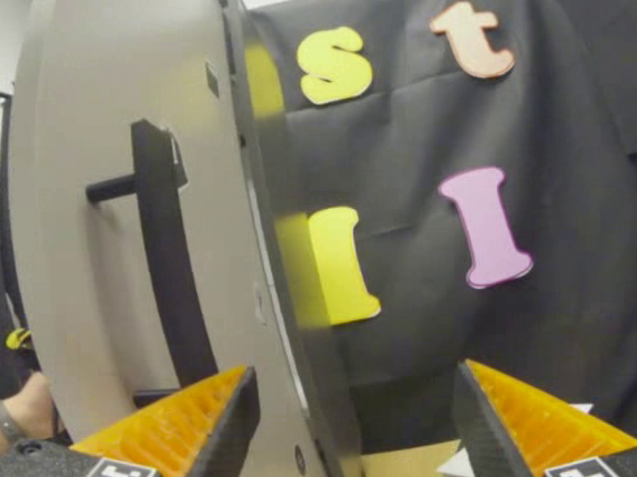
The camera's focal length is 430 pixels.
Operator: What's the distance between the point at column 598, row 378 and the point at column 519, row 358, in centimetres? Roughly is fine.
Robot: Just about 20 cm.
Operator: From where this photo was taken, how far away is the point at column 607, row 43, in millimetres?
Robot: About 652 mm from the camera.
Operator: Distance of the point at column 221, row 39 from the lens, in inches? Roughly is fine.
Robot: The depth is 18 in.
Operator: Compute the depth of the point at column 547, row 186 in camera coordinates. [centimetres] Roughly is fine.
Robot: It's about 80 cm away.
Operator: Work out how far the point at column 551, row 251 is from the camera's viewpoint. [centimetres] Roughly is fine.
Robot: Estimated at 78 cm.
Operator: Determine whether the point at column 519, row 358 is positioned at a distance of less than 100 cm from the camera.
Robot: yes
